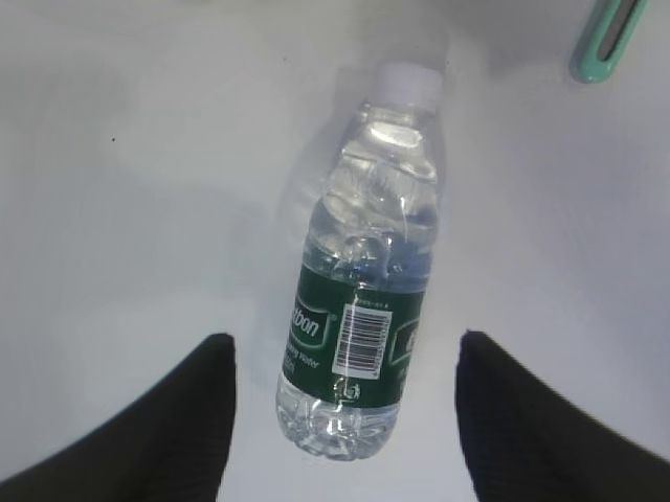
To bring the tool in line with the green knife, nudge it right.
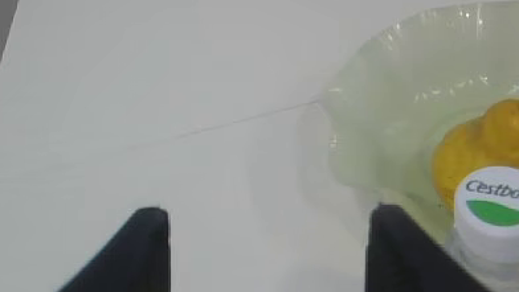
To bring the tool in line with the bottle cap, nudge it right.
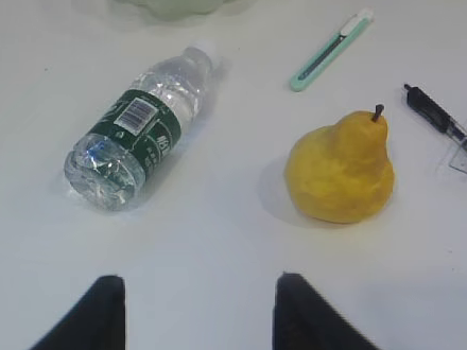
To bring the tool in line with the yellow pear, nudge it right.
